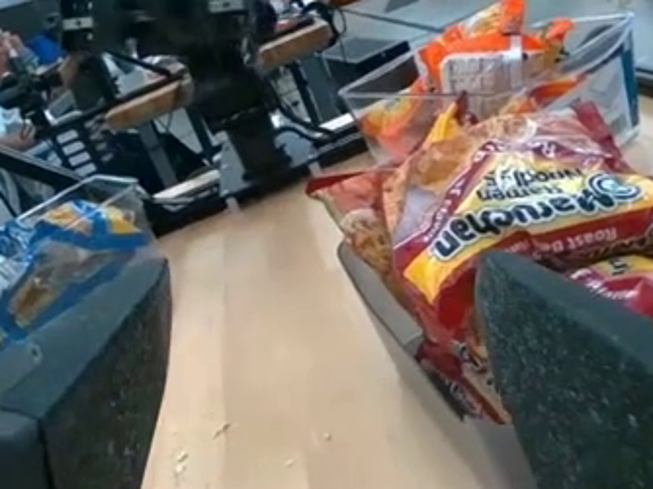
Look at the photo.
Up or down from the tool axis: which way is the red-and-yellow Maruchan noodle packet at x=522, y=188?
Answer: down
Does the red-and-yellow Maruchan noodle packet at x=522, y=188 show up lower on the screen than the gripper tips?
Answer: no
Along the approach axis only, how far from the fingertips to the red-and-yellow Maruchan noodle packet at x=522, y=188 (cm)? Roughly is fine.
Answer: 16 cm
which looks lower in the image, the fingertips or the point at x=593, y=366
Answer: the point at x=593, y=366
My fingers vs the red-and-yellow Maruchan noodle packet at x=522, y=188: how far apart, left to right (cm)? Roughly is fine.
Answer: 10 cm right
